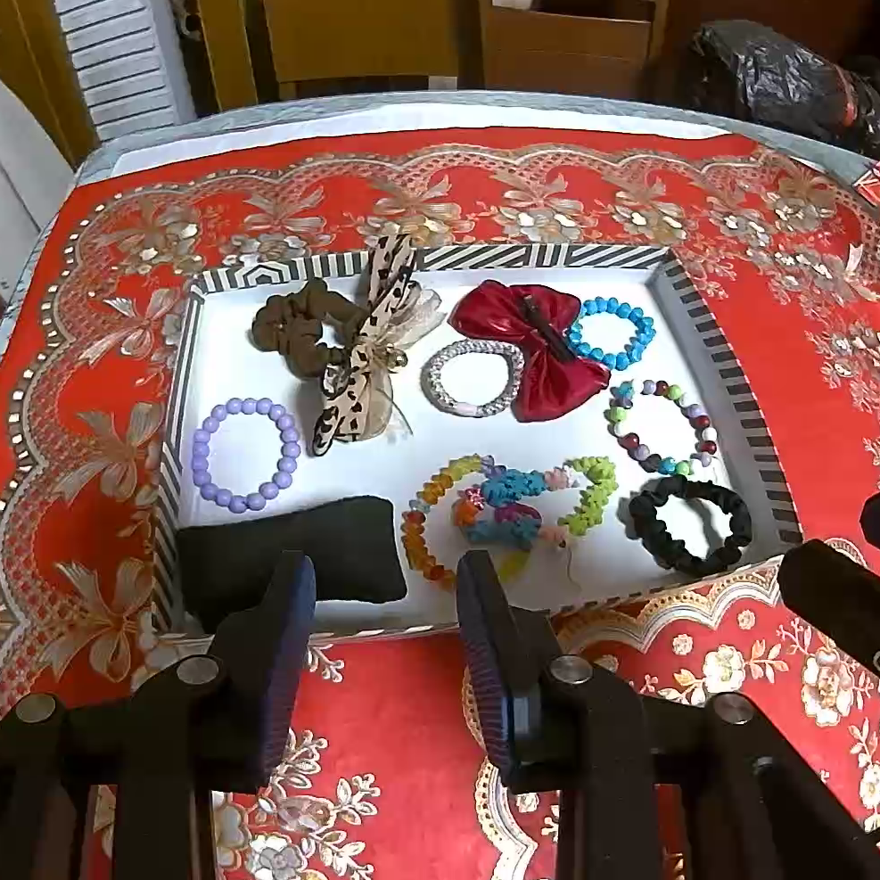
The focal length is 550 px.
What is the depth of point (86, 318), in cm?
36.8
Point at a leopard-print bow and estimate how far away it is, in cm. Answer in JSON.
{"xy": [404, 311], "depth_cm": 33.5}
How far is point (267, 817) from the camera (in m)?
0.204
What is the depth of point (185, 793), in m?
0.054
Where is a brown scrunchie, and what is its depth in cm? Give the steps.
Location: (290, 319)
Edge pixels: (285, 358), (333, 291)
Apparent span = sqrt((333 - 285)^2 + (358 - 291)^2) = 82 px
Real span: about 5.2 cm
Depth = focal length * real span / apparent span = 550 * 5.2 / 82 = 34.9 cm
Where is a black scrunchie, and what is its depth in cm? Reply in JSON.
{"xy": [662, 545], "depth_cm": 26.2}
